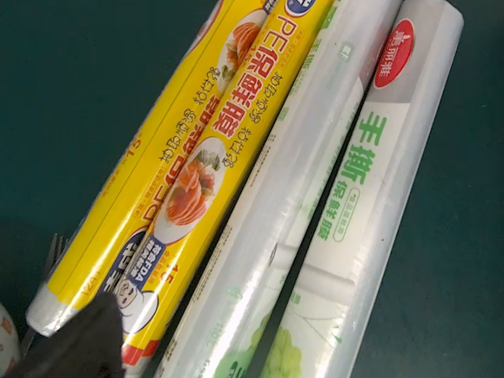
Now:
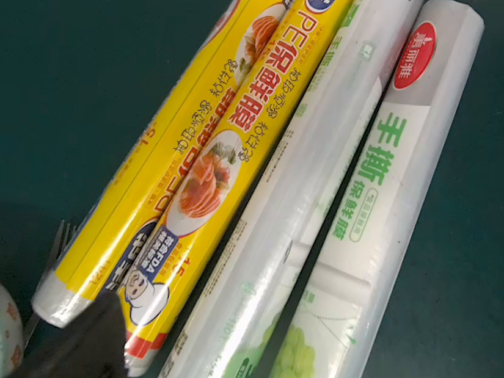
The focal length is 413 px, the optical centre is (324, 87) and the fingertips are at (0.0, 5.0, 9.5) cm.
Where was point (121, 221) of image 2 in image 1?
[111, 231]
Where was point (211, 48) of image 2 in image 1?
[193, 57]
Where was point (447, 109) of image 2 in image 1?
[428, 104]
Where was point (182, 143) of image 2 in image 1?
[168, 152]
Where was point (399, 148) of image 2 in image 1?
[380, 146]
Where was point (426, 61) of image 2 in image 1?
[405, 59]
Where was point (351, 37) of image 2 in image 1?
[330, 39]
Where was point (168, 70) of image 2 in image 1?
[154, 81]
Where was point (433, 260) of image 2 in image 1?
[421, 256]
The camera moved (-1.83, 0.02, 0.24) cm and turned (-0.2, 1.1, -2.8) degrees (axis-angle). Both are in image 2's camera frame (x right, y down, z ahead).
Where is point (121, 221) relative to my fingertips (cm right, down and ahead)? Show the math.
Same point in image 1: (111, 231)
Lens distortion: small
Corrected for the turn = (111, 231) rotated by (0.2, -1.1, 2.8) degrees = (94, 220)
Disparity in x = 94 - 121 = -27 px
Pixels from centre = 94 - 324 = -230 px
Depth = (focal length * move right - pixels from centre * move ahead) / disparity = (413 * (-1.83) - (-230) * 0.24) / (-27) = (-755.79 - (-55.2)) / (-27) = -700.59 / (-27) = 25.9 cm
Right of the camera ~ -12.8 cm
Down from the camera ~ 7.9 cm
From the fingertips = (right, down, depth) - fingertips = (-12.8, 7.9, 25.9) - (0.0, 5.0, 9.5) = (-12.8, 2.9, 16.4) cm
Would the fingertips close on that exact spot? no
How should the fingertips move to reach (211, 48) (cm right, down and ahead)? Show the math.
Same point in image 1: (193, 57)
Lens distortion: small
Corrected for the turn = (193, 57) rotated by (0.2, -1.1, 2.8) degrees = (186, 49)
Disparity in x = 186 - 211 = -25 px
Pixels from centre = 186 - 324 = -138 px
Depth = (focal length * move right - pixels from centre * move ahead) / disparity = (413 * (-1.83) - (-138) * 0.24) / (-25) = (-755.79 - (-33.12)) / (-25) = -722.67 / (-25) = 28.9 cm
Right of the camera ~ -8.0 cm
Down from the camera ~ -2.5 cm
From the fingertips = (right, down, depth) - fingertips = (-8.0, -2.5, 28.9) - (0.0, 5.0, 9.5) = (-8.0, -7.5, 19.4) cm
Would the fingertips close on that exact spot? no
